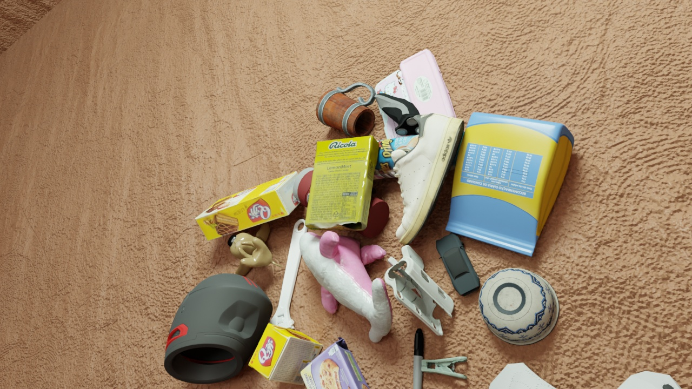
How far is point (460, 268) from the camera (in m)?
0.81
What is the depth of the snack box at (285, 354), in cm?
90.0
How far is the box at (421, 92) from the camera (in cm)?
101.1
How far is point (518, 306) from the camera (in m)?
0.72
